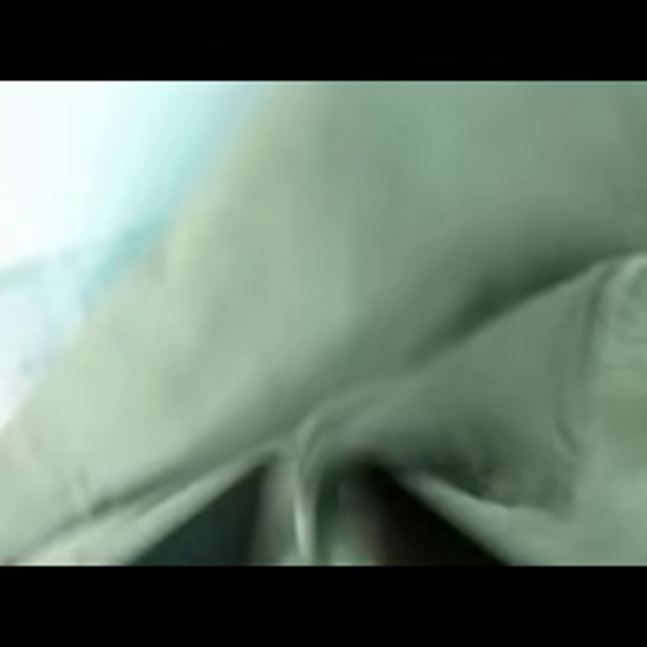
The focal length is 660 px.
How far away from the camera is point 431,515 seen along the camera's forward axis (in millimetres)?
122

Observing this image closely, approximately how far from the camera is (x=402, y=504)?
128mm

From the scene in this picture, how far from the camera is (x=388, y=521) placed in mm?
121
